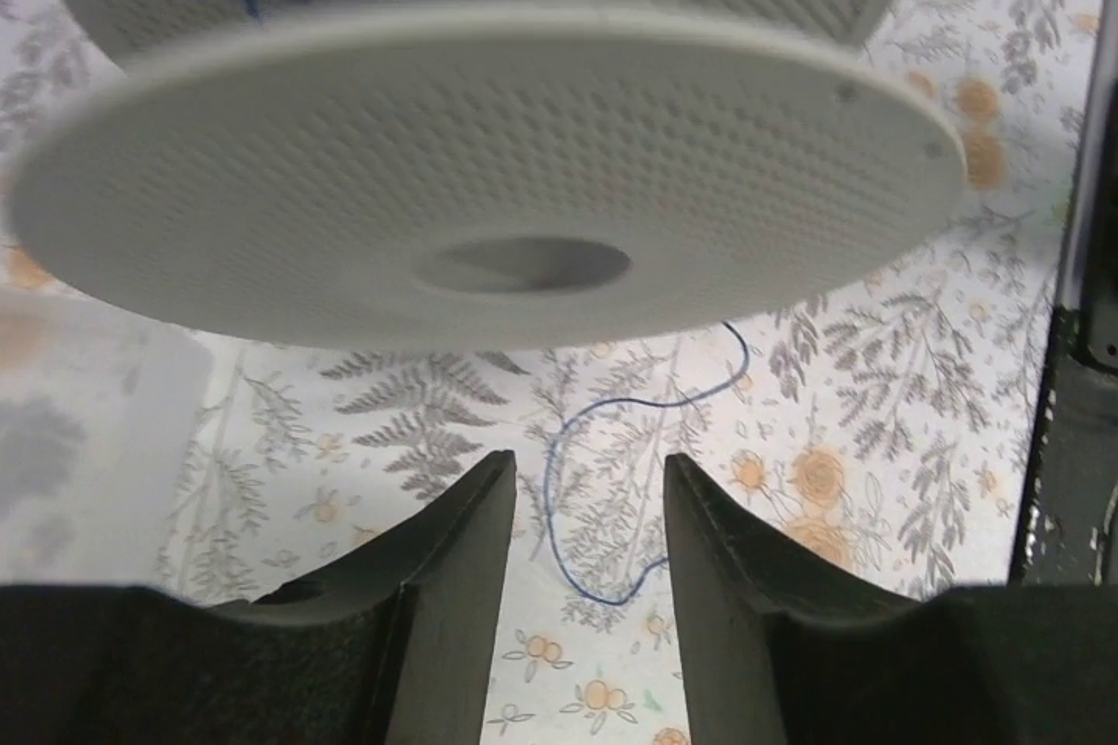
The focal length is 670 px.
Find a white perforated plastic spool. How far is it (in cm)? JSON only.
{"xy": [502, 177], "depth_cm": 10.6}
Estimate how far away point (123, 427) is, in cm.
31.4
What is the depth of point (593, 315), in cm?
20.9
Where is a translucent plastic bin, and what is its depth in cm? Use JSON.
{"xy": [72, 381], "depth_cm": 31.5}
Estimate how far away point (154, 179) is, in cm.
9.8
